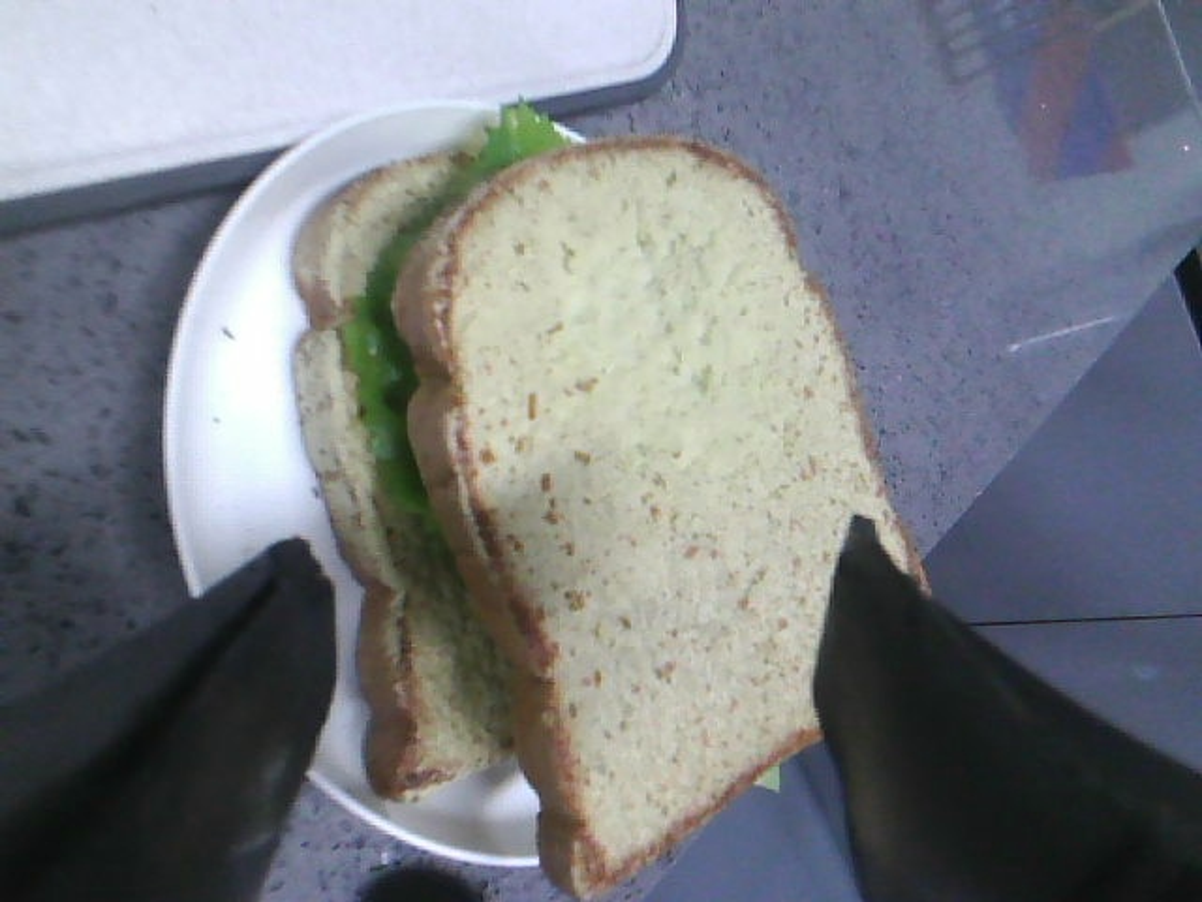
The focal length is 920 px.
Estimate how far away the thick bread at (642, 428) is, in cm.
19.6
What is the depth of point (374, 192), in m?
0.211
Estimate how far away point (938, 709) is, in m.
0.086
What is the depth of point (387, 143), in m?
0.218
